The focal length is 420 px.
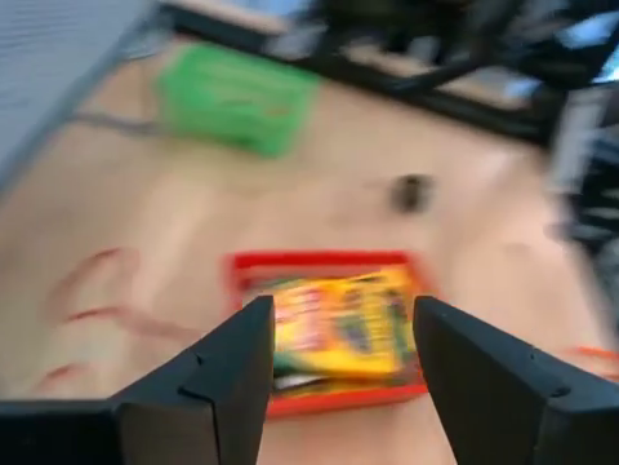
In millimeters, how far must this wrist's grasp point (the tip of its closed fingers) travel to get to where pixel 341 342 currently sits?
173

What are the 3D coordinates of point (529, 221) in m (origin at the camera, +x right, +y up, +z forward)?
(0.268, 0.013, 0.508)

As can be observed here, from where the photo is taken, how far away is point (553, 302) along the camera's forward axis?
420 millimetres

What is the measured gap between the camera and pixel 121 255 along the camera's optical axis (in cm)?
33.7

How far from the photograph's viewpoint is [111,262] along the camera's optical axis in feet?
1.082

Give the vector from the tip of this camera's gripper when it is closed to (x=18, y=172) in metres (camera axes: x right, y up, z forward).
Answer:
(-0.154, 0.050, 0.096)

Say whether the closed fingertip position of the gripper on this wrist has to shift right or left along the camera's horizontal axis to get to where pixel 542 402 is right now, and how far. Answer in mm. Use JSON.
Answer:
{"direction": "right", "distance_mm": 23}

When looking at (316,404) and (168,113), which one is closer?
(316,404)

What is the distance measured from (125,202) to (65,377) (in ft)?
0.544

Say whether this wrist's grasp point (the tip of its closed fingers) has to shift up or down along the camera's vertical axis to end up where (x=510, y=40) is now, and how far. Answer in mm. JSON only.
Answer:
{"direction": "up", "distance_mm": 148}

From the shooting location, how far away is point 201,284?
0.336m

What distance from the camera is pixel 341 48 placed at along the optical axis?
649 mm

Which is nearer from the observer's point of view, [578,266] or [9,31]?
[9,31]

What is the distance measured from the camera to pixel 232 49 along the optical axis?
0.629m

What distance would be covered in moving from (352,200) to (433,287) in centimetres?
12.6

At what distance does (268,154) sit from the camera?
474 mm

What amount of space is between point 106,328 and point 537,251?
1.450 ft

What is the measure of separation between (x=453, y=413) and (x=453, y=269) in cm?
35.4

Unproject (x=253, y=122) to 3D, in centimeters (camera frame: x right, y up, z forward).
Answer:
(-5.9, 11.6, 43.9)

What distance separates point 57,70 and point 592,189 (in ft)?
2.460

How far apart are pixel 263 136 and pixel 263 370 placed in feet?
1.284

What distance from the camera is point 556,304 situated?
41.9cm

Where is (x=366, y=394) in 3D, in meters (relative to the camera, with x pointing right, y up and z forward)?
(0.035, -0.100, 0.256)

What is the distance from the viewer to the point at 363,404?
28.5 centimetres

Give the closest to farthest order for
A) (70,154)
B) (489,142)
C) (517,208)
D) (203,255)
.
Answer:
(203,255), (70,154), (517,208), (489,142)

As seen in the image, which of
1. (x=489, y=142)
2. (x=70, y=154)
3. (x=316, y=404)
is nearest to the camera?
(x=316, y=404)

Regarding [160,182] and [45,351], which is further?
[160,182]
